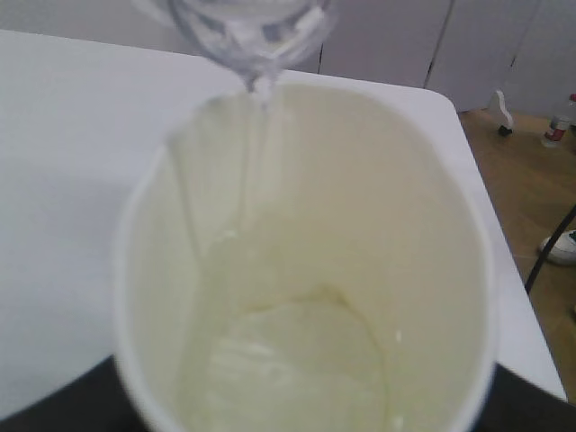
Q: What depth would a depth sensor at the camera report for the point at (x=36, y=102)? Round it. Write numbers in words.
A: thirty-seven centimetres
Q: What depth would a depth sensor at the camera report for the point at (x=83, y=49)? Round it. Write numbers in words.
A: forty-five centimetres
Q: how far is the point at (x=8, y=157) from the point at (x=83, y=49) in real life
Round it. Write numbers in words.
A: nineteen centimetres
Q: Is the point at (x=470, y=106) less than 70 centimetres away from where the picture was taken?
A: nope
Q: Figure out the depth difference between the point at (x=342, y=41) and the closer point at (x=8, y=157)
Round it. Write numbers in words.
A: one hundred twelve centimetres
